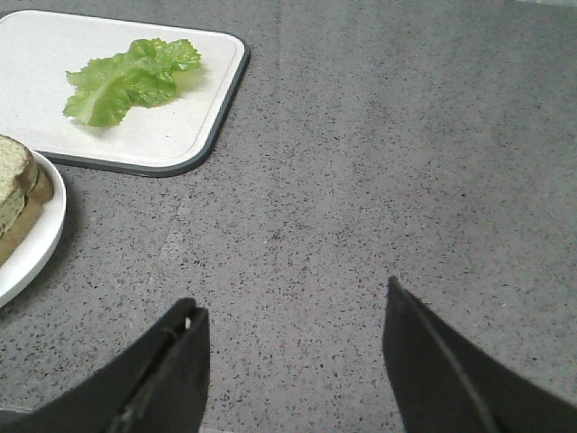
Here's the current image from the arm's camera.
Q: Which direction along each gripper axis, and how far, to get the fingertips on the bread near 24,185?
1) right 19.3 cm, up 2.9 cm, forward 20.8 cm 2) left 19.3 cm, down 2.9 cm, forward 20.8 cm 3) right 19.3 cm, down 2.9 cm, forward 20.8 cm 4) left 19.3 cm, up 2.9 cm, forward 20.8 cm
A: 2
